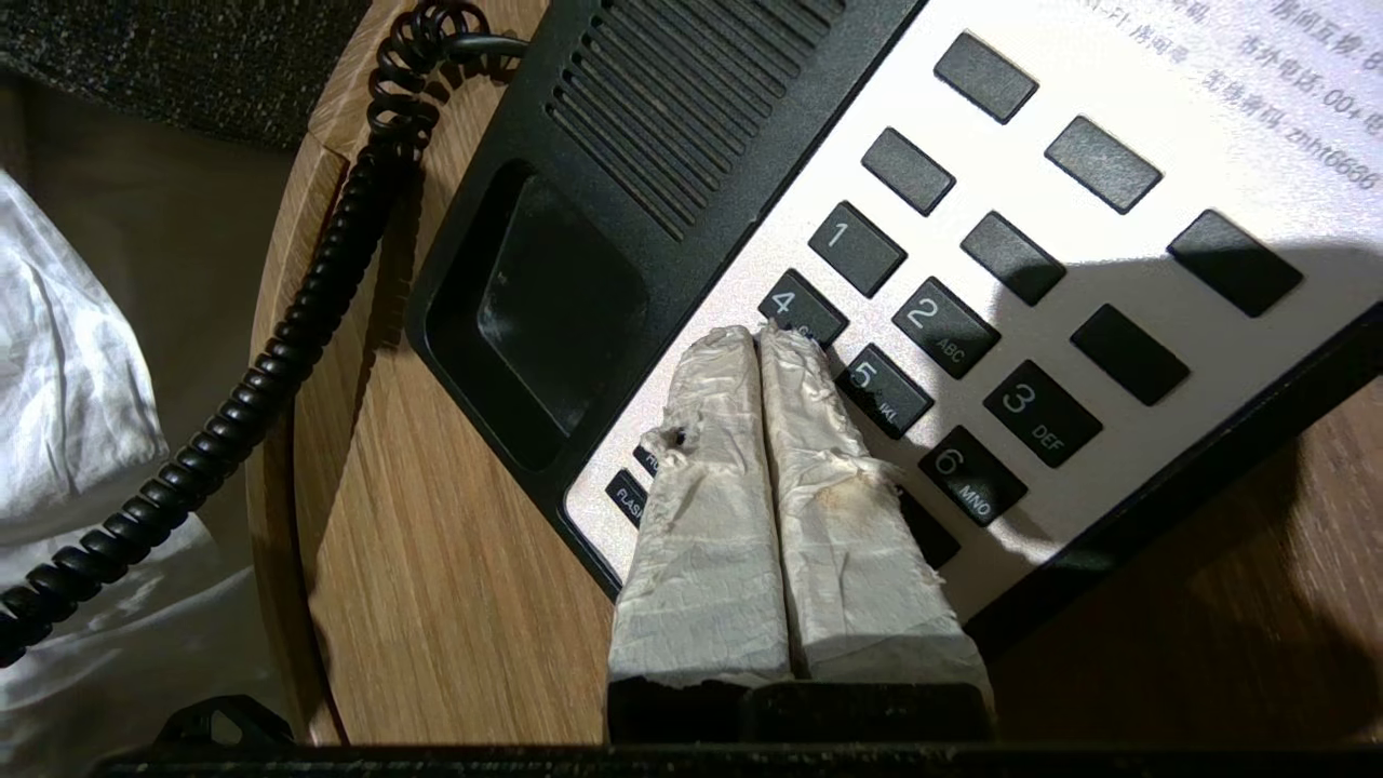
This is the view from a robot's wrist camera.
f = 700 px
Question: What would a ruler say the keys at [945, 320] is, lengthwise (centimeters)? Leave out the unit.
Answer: 1.5

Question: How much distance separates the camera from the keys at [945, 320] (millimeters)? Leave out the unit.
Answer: 114

